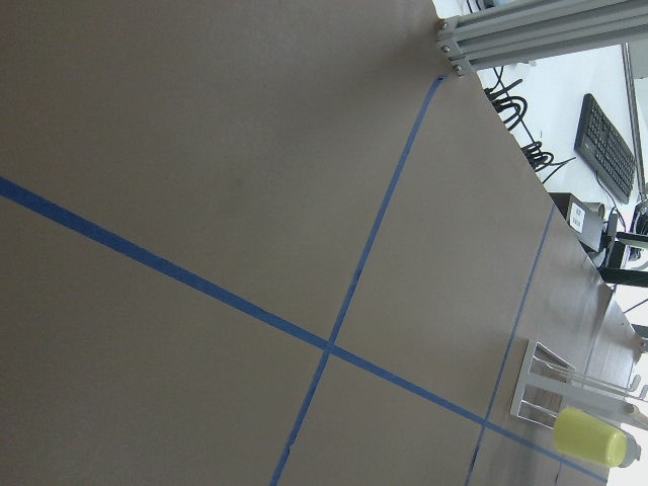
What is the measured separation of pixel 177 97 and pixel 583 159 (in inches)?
44.36

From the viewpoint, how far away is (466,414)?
0.692m

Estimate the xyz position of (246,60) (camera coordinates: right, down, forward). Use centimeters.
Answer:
(-6.4, -15.2, 38.7)

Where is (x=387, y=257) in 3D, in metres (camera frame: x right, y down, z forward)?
(0.071, 0.014, 0.535)

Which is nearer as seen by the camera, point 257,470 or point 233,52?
point 233,52

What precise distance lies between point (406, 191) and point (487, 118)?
0.204 m

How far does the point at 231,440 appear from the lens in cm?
41.2

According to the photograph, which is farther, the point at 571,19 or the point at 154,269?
the point at 571,19

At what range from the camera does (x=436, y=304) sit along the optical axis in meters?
0.612

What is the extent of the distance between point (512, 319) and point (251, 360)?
51.1 cm

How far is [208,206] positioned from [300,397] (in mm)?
213

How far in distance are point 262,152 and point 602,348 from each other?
105.5cm

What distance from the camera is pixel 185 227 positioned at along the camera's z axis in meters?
0.365

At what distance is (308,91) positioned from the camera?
1.425ft

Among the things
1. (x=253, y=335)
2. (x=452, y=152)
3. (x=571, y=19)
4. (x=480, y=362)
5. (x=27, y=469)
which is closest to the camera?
(x=27, y=469)

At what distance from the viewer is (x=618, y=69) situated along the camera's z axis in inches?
51.04

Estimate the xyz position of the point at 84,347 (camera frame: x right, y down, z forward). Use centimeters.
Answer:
(-16.5, 7.0, 32.3)

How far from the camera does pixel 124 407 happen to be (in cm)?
34.5

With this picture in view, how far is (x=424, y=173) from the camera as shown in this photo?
56.8 centimetres

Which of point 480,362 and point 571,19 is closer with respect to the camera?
point 571,19

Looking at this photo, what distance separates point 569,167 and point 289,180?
940mm

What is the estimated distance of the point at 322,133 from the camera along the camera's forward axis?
451 mm

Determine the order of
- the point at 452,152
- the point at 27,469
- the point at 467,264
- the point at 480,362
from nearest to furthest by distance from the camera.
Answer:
the point at 27,469 → the point at 452,152 → the point at 467,264 → the point at 480,362
